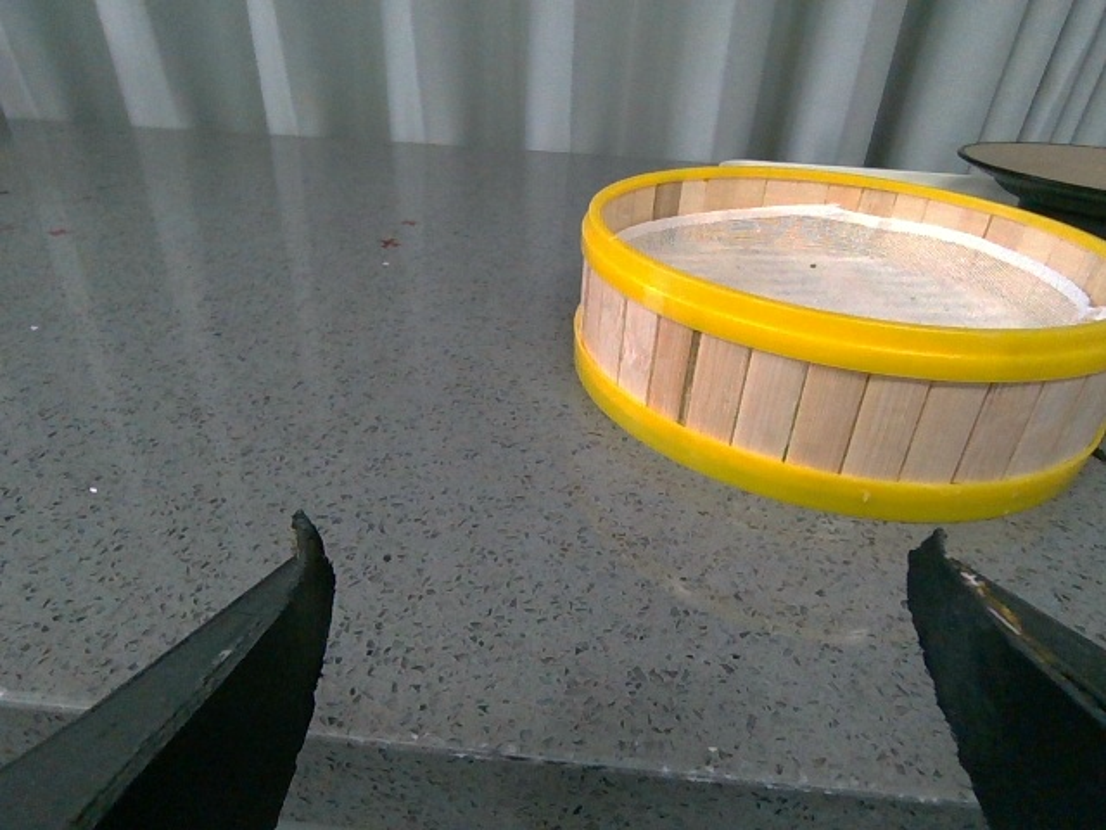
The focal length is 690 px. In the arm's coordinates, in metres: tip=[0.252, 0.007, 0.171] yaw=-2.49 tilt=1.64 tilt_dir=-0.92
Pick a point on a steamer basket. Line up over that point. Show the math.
Steamer basket: at (826, 410)
Where the gripper would land: below the picture
Gap right in the picture ≈ 0.075 m
Gap up in the picture ≈ 0.109 m
Picture right, in the arm's axes = (cos(yaw), sin(yaw)) = (cos(-2.49), sin(-2.49)) = (-0.795, -0.606)
Picture up, in the arm's axes = (-sin(yaw), cos(yaw)) = (0.606, -0.795)
Move = gap right * picture right + gap up * picture up = 0.075 * (-0.795, -0.606) + 0.109 * (0.606, -0.795) = (0.006, -0.132) m
Target = tip + move = (0.252, 0.007) + (0.006, -0.132) = (0.258, -0.125) m
Length of the move = sqrt(0.006^2 + (-0.132)^2) = 0.132 m
Lined up before the move (within 0.02 m)? 0.132 >= 0.02, so no
